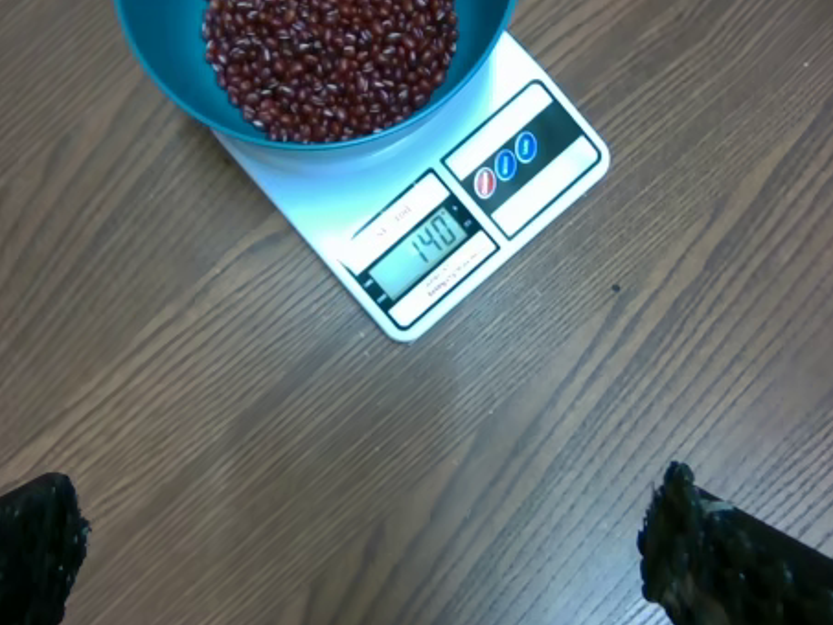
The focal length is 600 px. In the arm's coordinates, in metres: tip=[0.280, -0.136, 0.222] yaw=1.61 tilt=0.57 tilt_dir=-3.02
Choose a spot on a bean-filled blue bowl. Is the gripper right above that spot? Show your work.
Bean-filled blue bowl: pixel (160, 2)
Spot straight below the gripper: (393, 406)
Error right in the image ≈ -0.104 m
Error up in the image ≈ 0.184 m
Image right, in the arm's axes = (cos(yaw), sin(yaw)) = (cos(1.61), sin(1.61)) = (-0.039, 0.999)
Image up, in the arm's axes = (-sin(yaw), cos(yaw)) = (-0.999, -0.039)
Move = error right × image right + error up × image up = -0.104 × (-0.039, 0.999) + 0.184 × (-0.999, -0.039) = (-0.180, -0.111) m
Target = tip + move = (0.280, -0.136) + (-0.180, -0.111) = (0.100, -0.247) m
Distance to move = √((-0.180)² + (-0.111)²) = 0.211 m
Lined up (within 0.02 m)? 0.211 ≥ 0.02, so no
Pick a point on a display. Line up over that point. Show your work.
Display: pixel (434, 239)
Spot straight below the gripper: (393, 406)
Error right in the image ≈ 0.021 m
Error up in the image ≈ 0.087 m
Image right, in the arm's axes = (cos(yaw), sin(yaw)) = (cos(1.61), sin(1.61)) = (-0.039, 0.999)
Image up, in the arm's axes = (-sin(yaw), cos(yaw)) = (-0.999, -0.039)
Move = error right × image right + error up × image up = 0.021 × (-0.039, 0.999) + 0.087 × (-0.999, -0.039) = (-0.088, 0.018) m
Target = tip + move = (0.280, -0.136) + (-0.088, 0.018) = (0.192, -0.118) m
Distance to move = √((-0.088)² + 0.018²) = 0.090 m
Lined up before moving (within 0.02 m)? 0.090 ≥ 0.02, so no
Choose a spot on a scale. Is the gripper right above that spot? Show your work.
Scale: pixel (418, 204)
Spot straight below the gripper: (393, 406)
Error right in the image ≈ 0.013 m
Error up in the image ≈ 0.106 m
Image right, in the arm's axes = (cos(yaw), sin(yaw)) = (cos(1.61), sin(1.61)) = (-0.039, 0.999)
Image up, in the arm's axes = (-sin(yaw), cos(yaw)) = (-0.999, -0.039)
Move = error right × image right + error up × image up = 0.013 × (-0.039, 0.999) + 0.106 × (-0.999, -0.039) = (-0.106, 0.009) m
Target = tip + move = (0.280, -0.136) + (-0.106, 0.009) = (0.174, -0.127) m
Distance to move = √((-0.106)² + 0.009²) = 0.106 m
Lined up (within 0.02 m)? 0.106 ≥ 0.02, so no
